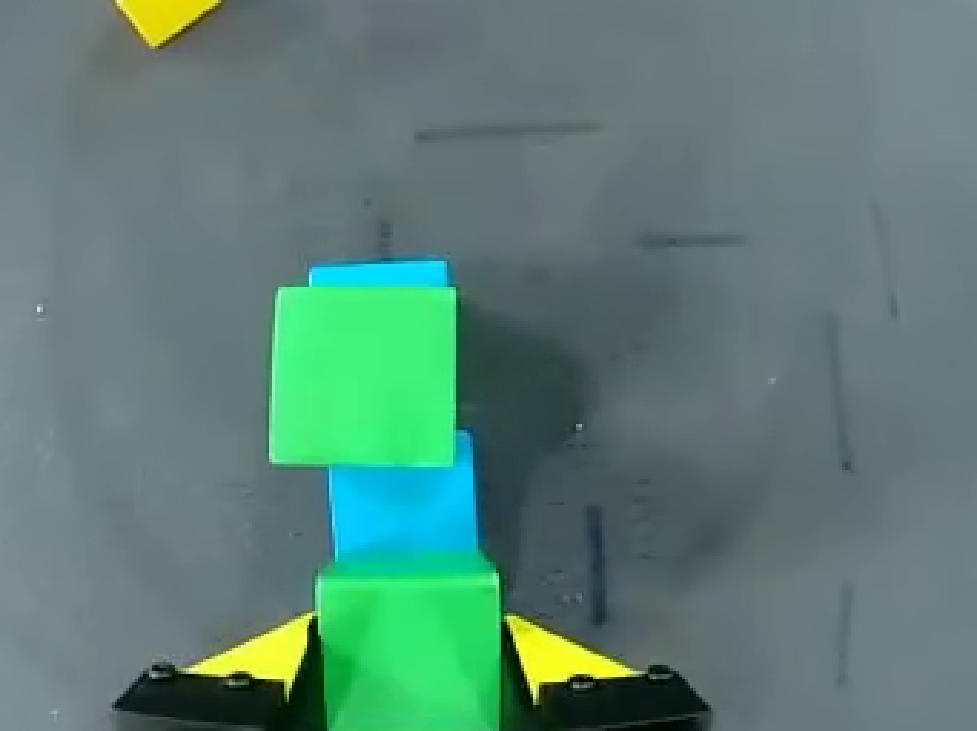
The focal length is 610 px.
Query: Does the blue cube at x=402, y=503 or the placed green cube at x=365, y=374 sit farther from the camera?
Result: the blue cube
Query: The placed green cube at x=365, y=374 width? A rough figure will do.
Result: roughly 30 mm
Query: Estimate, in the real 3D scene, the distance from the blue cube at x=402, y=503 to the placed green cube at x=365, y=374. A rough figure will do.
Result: roughly 38 mm
